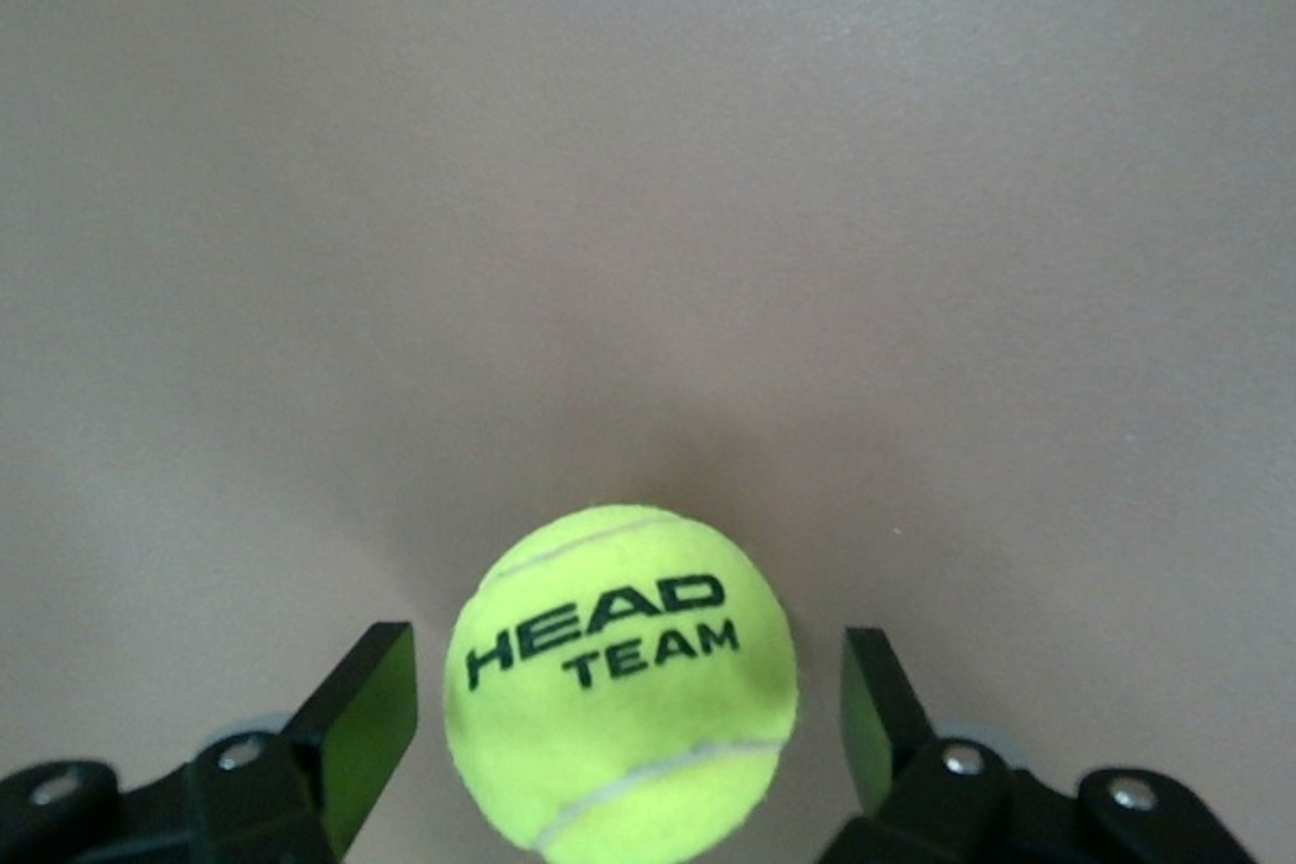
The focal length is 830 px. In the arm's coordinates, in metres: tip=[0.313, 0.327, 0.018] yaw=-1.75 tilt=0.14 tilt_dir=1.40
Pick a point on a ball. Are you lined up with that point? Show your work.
Ball: at (621, 698)
Going straight down, the gripper lands at: (634, 655)
Gap right in the image ≈ 0.005 m
Gap up in the image ≈ 0.011 m (measured in the arm's xy plane; from this camera angle, the point appears below the landing spot)
Image right, in the arm's axes = (cos(yaw), sin(yaw)) = (cos(-1.75), sin(-1.75)) = (-0.178, -0.984)
Image up, in the arm's axes = (-sin(yaw), cos(yaw)) = (0.984, -0.178)
Move = gap right × image right + gap up × image up = 0.005 × (-0.178, -0.984) + 0.011 × (0.984, -0.178) = (0.010, -0.007) m
New position = tip + move = (0.313, 0.327) + (0.010, -0.007) = (0.323, 0.320) m
Length of the move = √(0.010² + (-0.007)²) = 0.012 m
Lined up (within 0.02 m)? 0.012 < 0.02, so yes
